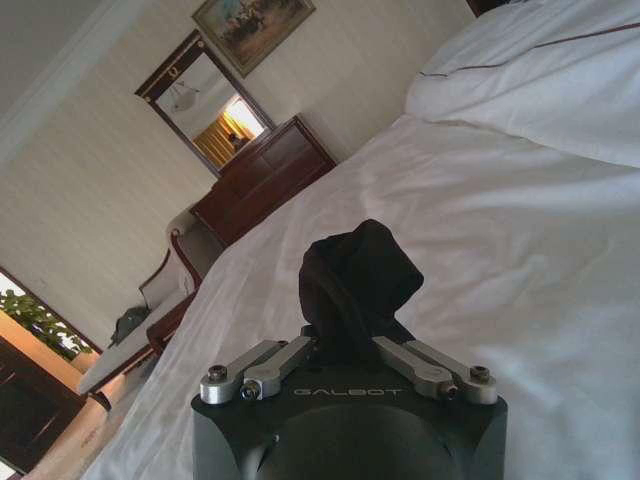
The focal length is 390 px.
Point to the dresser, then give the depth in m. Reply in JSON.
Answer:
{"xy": [266, 180], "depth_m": 3.146}

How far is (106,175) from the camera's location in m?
3.62

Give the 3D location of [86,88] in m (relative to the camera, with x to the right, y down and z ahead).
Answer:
(-1.989, -1.338, 3.364)

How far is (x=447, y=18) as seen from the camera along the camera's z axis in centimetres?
313.1

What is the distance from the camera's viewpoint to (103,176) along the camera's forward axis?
3.63 meters

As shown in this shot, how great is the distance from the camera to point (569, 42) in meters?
0.52

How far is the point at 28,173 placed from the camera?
11.916 feet

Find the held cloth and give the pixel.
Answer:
(355,285)

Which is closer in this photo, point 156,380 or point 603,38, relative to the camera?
point 603,38

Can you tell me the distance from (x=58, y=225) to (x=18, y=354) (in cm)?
176.0

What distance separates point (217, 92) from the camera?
3329 millimetres

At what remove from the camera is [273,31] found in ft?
10.45

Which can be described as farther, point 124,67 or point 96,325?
point 96,325

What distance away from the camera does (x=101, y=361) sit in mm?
3580

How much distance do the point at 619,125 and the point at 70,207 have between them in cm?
427.8

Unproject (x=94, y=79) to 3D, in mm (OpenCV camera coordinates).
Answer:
(-1906, -1406, 3341)

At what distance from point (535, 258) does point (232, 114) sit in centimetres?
334.8

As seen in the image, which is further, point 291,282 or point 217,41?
point 217,41

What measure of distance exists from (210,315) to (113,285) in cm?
347.1
